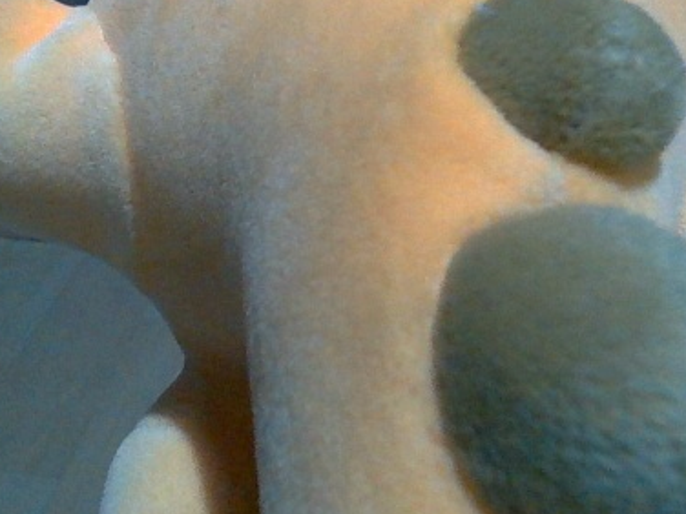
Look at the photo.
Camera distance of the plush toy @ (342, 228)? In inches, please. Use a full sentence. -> Looking through the camera, the plush toy @ (342, 228) is about 2.4 in away.
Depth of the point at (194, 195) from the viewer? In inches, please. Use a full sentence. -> The camera sees the point at (194, 195) at a depth of 3.6 in.
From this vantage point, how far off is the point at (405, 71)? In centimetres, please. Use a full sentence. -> Looking through the camera, the point at (405, 71) is about 6.2 cm away.
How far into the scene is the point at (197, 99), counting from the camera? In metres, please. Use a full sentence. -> Looking through the camera, the point at (197, 99) is about 0.089 m away.
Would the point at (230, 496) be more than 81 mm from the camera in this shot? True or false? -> true
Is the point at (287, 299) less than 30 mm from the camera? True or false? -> false
